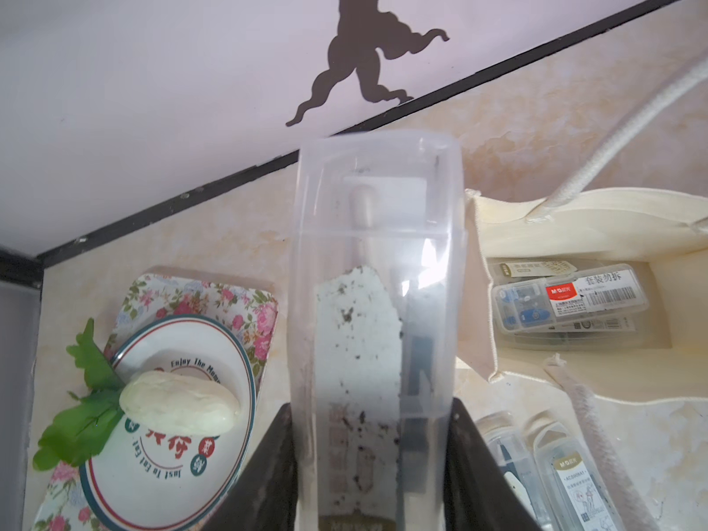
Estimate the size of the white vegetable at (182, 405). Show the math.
Physical size ≈ 12.2 cm
Edges: (120, 394), (237, 415)
Apparent size = √((237 − 120)² + (415 − 394)²) = 119 px
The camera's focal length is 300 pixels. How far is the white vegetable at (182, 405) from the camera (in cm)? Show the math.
Distance from the camera = focal length × physical size ÷ apparent size = 300 × 12.2 ÷ 119 = 30.8 cm
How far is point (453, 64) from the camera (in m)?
0.443
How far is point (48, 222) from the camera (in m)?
0.418
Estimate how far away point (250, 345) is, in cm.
34.7
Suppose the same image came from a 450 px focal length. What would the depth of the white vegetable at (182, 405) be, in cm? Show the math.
Distance from the camera = focal length × physical size ÷ apparent size = 450 × 12.2 ÷ 119 = 46.1 cm
